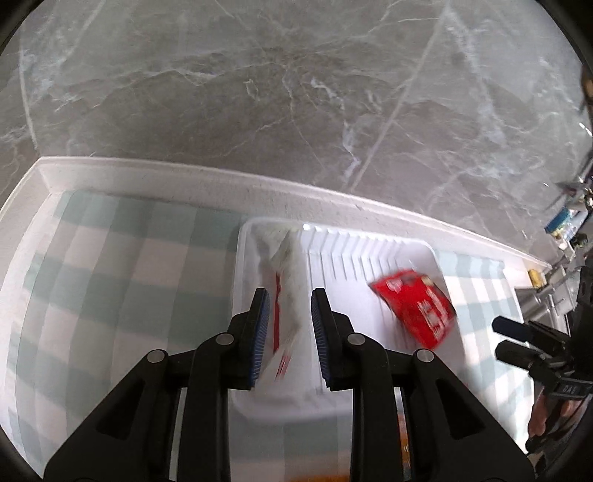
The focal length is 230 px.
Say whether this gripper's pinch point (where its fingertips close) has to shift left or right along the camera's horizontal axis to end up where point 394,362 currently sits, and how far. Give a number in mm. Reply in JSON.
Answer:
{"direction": "right", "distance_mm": 38}

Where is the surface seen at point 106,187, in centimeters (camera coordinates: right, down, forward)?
(-17.5, -5.0, 16.6)

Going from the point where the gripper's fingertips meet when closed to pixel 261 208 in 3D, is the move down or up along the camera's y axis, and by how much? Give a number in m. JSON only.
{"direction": "up", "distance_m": 0.062}

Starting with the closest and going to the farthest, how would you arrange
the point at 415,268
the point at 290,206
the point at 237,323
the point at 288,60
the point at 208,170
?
the point at 237,323 < the point at 288,60 < the point at 208,170 < the point at 290,206 < the point at 415,268

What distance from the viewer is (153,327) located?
0.496 feet

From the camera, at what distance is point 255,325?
0.085m

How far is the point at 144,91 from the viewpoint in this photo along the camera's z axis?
0.113 m

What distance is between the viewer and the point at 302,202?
201mm

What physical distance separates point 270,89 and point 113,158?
151 mm

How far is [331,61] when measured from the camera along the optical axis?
0.110m

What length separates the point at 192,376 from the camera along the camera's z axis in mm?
56

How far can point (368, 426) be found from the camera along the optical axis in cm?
4.1

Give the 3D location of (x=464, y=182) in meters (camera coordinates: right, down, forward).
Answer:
(0.182, -0.060, 0.183)

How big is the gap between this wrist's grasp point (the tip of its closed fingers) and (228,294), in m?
0.078

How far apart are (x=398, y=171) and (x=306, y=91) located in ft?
0.345

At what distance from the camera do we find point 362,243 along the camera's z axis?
0.219 meters

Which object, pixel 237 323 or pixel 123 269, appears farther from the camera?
pixel 123 269

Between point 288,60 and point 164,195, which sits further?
point 164,195

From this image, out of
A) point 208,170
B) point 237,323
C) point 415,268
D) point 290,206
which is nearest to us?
point 237,323

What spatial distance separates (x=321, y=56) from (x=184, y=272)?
197 millimetres

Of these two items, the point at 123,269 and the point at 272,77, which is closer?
the point at 272,77

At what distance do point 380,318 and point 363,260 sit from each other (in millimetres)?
63

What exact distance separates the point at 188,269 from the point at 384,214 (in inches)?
7.70

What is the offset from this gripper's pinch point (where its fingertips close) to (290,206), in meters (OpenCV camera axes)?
(0.002, -0.064, 0.068)

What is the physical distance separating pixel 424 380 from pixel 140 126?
0.222 m

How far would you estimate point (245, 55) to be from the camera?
4.15 inches

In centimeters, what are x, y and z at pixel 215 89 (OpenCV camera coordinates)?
(-4.9, -10.0, 12.3)
